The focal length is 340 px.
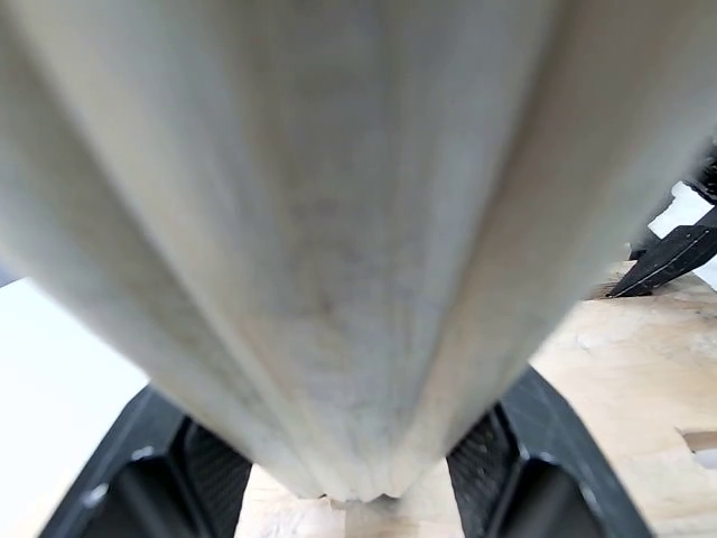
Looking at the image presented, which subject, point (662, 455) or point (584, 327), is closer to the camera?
point (662, 455)

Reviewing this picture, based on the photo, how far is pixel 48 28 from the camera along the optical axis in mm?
32

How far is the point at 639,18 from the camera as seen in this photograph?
3.1 cm

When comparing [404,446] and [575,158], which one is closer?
[575,158]

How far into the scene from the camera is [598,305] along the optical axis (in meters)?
0.20

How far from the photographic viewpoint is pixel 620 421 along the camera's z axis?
136mm

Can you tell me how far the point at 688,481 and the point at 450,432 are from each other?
127 mm

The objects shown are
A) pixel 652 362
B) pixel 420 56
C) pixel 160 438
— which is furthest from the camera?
pixel 652 362

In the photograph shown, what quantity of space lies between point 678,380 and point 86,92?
22.3cm

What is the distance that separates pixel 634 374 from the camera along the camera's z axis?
154 millimetres

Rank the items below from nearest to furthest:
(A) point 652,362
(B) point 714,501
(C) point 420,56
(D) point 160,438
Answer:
(C) point 420,56 < (D) point 160,438 < (B) point 714,501 < (A) point 652,362

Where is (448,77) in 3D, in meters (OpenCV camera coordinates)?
(0.009, -0.021, 0.034)

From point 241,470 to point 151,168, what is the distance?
0.203 ft

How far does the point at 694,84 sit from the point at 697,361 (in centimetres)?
19.5

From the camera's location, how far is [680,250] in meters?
0.18

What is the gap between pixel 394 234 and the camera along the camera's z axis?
4.2 cm

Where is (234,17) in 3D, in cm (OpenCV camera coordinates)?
(-1.1, -2.5, 3.1)

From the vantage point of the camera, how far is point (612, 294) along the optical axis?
0.20 meters

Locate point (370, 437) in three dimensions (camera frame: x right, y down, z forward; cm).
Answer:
(0.2, 2.9, 6.5)

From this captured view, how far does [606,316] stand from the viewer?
19.3 centimetres

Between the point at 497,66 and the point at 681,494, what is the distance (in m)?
0.17

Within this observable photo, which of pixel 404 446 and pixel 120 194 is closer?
pixel 120 194

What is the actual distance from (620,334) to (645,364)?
19 millimetres
